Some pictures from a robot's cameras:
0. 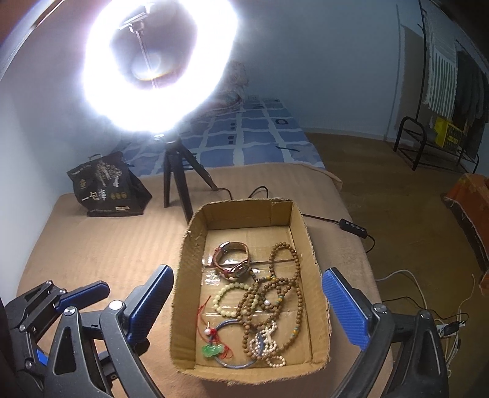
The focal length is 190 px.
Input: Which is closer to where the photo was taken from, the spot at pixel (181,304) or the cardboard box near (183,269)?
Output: Looks like the spot at pixel (181,304).
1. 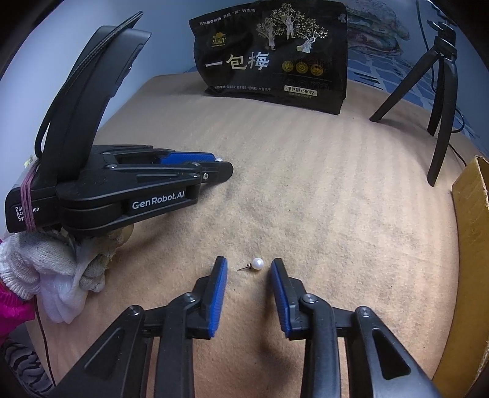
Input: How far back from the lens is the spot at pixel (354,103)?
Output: I'd say 8.7 inches.
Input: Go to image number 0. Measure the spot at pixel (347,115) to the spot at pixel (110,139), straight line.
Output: Close to 72.2 inches.
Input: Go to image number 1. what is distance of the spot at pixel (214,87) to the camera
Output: Close to 10.8 inches.
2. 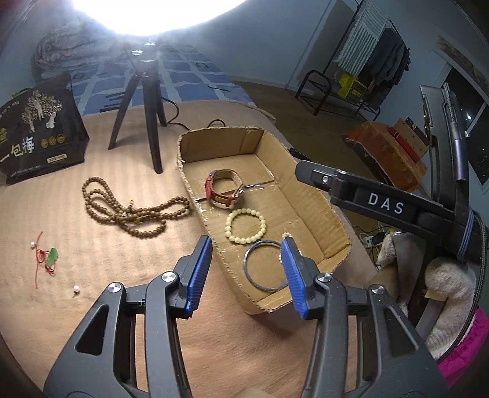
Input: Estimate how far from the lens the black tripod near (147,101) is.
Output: Approximately 8.8 inches.
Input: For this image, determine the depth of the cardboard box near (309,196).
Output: Close to 11.4 inches.
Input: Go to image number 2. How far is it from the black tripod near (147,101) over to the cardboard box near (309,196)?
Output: About 11.4 inches.
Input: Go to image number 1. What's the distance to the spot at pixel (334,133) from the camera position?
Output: Roughly 7.4 inches.
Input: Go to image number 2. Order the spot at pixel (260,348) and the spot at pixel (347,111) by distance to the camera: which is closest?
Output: The nearer one is the spot at pixel (260,348).
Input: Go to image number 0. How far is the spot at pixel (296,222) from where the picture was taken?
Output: The depth is 11.9 inches.
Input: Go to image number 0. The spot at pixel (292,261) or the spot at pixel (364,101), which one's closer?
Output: The nearer one is the spot at pixel (292,261).
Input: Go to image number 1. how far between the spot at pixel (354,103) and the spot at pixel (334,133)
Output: The distance is about 4.2 inches.
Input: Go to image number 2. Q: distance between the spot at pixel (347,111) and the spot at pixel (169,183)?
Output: roughly 108.1 inches
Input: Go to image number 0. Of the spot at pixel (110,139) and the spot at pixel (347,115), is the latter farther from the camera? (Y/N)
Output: Y
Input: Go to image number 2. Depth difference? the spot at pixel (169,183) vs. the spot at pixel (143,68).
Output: Roughly 3.4 inches.
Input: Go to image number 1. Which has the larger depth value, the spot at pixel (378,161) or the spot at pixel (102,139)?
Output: The spot at pixel (102,139) lies farther out.
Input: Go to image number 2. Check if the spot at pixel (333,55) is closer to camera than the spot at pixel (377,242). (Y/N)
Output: N
